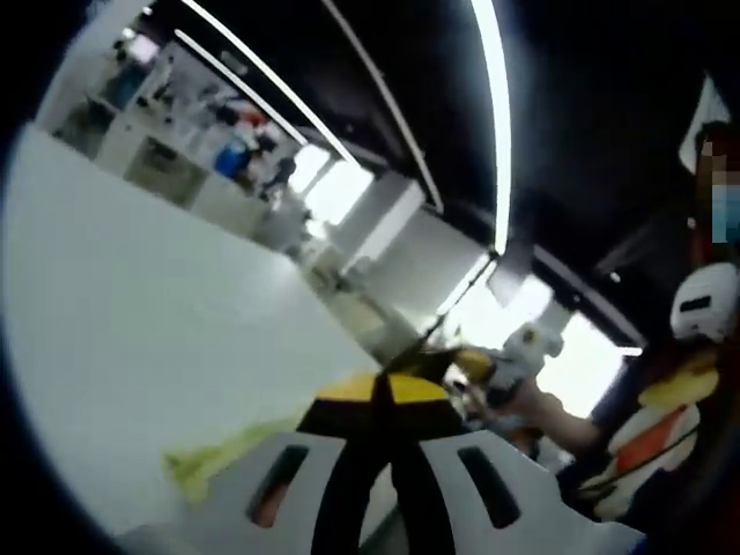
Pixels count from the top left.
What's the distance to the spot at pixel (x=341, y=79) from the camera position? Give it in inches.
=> 117.4
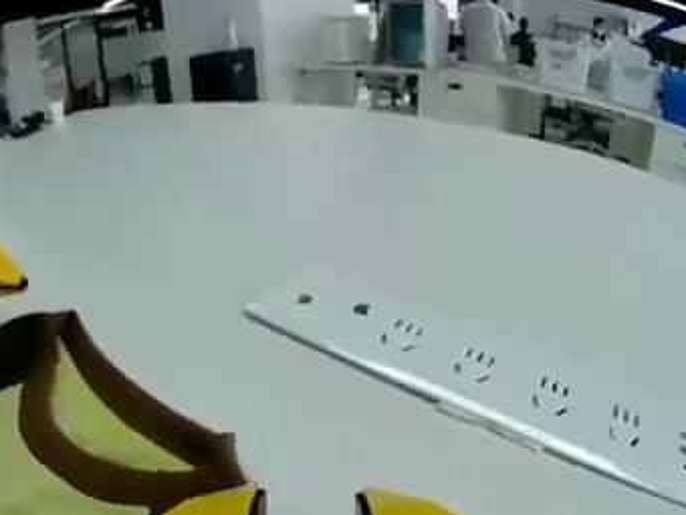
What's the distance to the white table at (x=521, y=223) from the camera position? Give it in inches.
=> 14.1
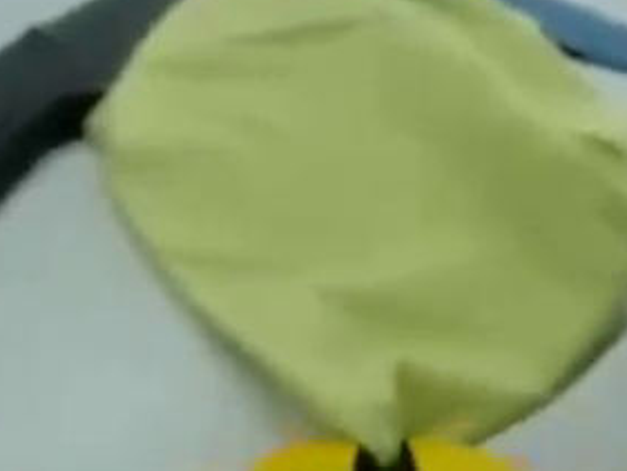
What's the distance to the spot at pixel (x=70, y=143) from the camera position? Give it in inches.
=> 7.4
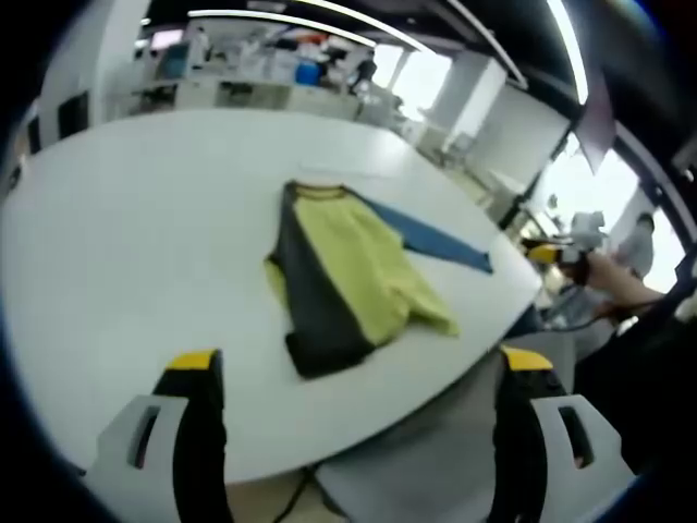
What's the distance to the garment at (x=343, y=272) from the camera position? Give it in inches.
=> 14.6
